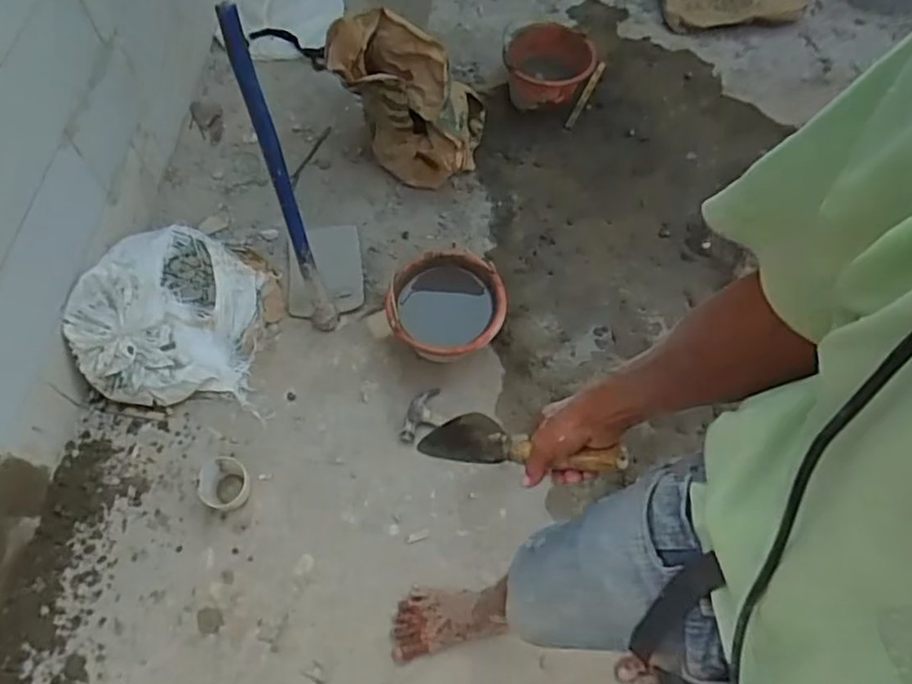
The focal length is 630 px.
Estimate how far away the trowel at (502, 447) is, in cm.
74.4
